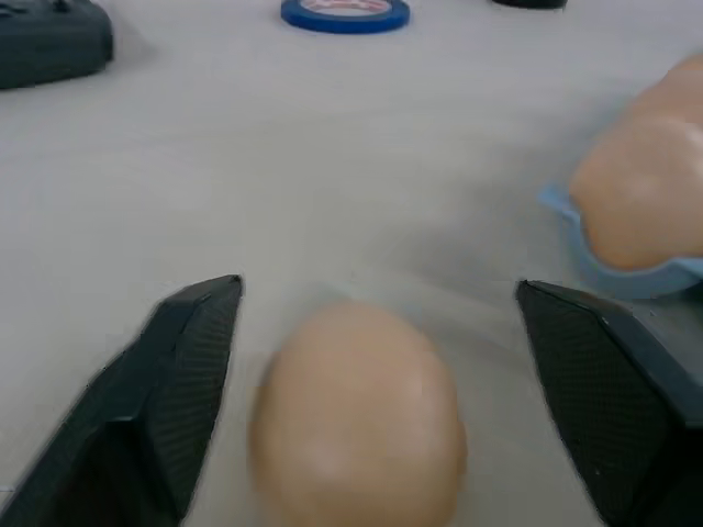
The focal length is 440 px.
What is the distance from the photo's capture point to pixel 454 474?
7.9 centimetres

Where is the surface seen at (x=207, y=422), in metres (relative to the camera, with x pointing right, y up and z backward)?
(-0.024, -0.027, -0.073)

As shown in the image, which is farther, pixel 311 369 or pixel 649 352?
pixel 311 369

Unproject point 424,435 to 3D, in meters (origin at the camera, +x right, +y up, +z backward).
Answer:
(0.013, -0.031, -0.077)

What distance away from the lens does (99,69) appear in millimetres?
259

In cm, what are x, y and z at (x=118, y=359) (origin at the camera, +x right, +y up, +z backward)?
(-3.4, -1.4, -6.3)

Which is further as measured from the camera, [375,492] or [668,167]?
[668,167]

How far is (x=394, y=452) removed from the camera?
2.94 inches

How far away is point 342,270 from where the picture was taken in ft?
0.46

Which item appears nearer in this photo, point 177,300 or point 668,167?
point 177,300

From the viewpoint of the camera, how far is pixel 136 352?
0.210 feet

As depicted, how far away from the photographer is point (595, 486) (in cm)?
6.9

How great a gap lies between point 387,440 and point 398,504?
0.01 m

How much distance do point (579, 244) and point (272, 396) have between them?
0.331 ft

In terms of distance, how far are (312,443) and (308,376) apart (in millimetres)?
13

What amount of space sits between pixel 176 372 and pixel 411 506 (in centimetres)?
4.4

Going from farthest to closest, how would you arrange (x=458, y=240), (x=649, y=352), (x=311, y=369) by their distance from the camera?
(x=458, y=240) → (x=311, y=369) → (x=649, y=352)

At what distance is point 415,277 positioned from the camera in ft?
0.46

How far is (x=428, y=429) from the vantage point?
3.09 inches

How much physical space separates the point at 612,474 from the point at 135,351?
7.5cm

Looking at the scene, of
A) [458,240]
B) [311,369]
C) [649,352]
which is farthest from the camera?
[458,240]

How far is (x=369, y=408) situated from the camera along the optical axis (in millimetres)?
79
